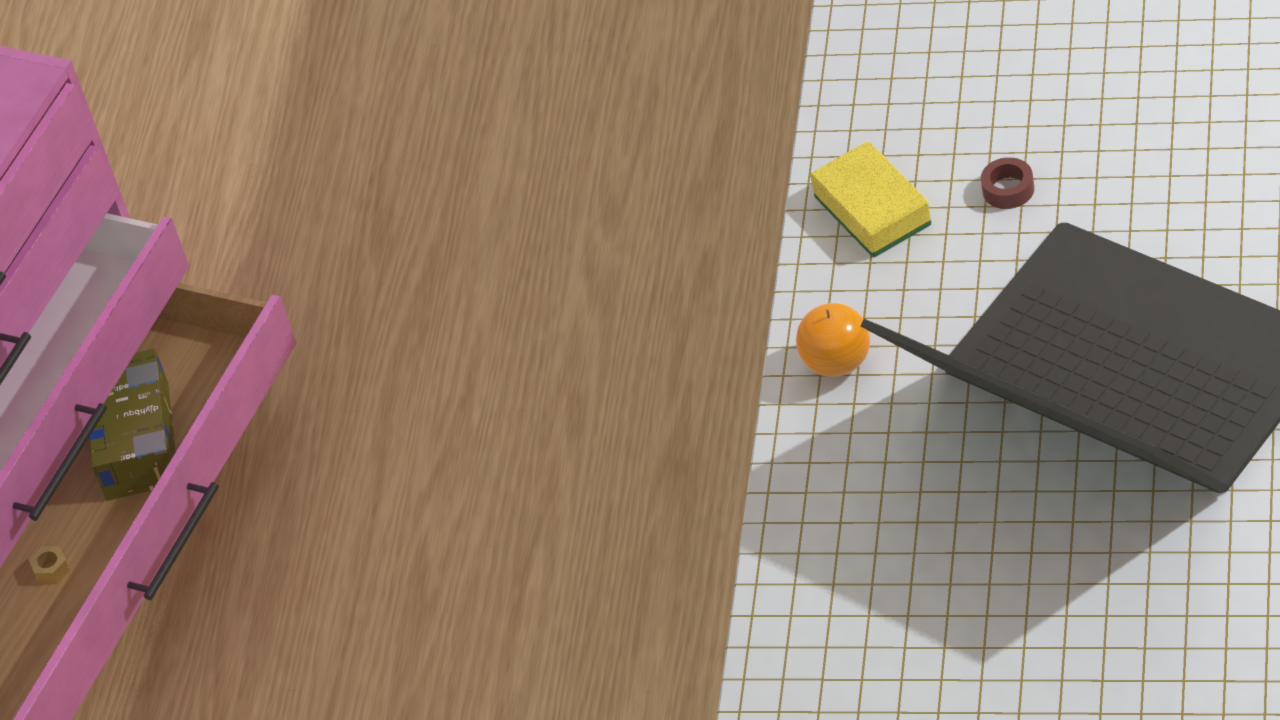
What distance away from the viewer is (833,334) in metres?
3.765

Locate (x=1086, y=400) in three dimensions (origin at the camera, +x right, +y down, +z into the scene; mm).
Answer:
(405, 37, 3726)

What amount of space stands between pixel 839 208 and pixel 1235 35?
17.33 inches

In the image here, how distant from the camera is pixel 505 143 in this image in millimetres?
5246

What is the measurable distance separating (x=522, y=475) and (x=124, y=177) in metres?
0.781

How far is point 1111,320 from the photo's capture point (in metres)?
3.783

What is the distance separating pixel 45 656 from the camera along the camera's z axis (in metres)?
4.659

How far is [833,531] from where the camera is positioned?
3.691 metres

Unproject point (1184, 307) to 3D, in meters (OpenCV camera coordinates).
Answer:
(0.501, -0.048, 3.781)

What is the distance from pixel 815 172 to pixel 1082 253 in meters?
0.275

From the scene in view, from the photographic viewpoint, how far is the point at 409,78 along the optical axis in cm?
535.2

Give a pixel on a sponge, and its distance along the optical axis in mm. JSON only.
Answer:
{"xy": [871, 199], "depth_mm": 3903}

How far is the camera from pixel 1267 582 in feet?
11.732

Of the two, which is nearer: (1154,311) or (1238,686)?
(1238,686)

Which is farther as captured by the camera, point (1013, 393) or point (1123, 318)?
point (1123, 318)

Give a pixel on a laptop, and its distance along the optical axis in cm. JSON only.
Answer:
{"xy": [1127, 355], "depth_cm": 375.3}

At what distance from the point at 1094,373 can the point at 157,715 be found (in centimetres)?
143.8

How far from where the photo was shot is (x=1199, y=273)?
382.1cm
